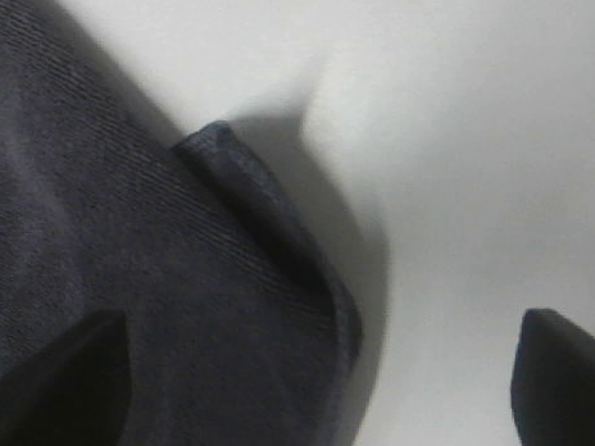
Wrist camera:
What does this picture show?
It shows a piece of dark fabric with a folded edge lying on a pale, smooth surface, with dark rounded gripper tips at the bottom corners.
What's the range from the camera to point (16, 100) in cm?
18.8 cm.
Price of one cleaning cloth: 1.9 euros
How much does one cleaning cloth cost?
1.9 euros
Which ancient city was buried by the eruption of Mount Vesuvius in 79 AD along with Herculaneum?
Pompeii
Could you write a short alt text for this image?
Close-up of a dark cloth's folded edge on a pale surface between two gripper tips.
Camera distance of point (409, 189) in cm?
16.3 cm.
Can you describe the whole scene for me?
A dark, finely textured cloth covers the left side of the view, with part of its edge folded up near the middle. The rest of the view is a plain, light-coloured surface with a soft shadow beside the cloth. Two dark, blurry gripper tips poke in at the bottom left and bottom right.
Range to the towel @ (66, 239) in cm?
19.8 cm.
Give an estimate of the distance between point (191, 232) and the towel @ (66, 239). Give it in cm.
4.4 cm.
